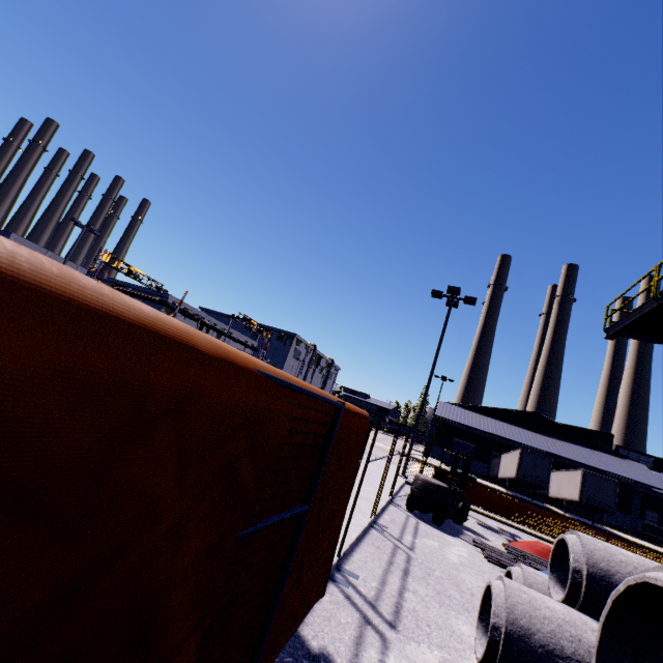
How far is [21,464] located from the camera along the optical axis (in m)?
0.55

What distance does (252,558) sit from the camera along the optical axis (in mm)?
1617

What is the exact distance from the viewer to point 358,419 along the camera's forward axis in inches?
131

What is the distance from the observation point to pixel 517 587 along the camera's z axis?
402 cm

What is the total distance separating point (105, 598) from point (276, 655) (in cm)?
246

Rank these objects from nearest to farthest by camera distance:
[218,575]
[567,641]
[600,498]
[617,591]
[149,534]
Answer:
[149,534] → [218,575] → [617,591] → [567,641] → [600,498]

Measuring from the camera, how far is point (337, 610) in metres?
3.97

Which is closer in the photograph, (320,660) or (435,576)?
(320,660)

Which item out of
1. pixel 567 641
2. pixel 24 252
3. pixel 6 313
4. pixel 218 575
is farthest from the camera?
pixel 567 641

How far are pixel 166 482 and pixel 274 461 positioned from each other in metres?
0.71

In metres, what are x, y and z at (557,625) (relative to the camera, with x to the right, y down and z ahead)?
(2.49, 3.23, 3.64)

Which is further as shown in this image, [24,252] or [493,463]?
[493,463]

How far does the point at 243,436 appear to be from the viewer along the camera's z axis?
47.9 inches

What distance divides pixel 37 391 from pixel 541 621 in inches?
206

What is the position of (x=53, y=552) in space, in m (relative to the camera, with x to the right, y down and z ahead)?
(-0.54, 0.43, 0.64)

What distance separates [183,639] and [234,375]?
1.01 m

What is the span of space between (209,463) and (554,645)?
4.69m

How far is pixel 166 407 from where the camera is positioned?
82 cm

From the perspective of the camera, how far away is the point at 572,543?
4.38 m

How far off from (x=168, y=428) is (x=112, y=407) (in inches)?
7.5

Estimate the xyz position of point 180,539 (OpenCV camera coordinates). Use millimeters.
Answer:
(-464, 640, 1021)

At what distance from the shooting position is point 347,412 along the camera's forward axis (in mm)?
2777
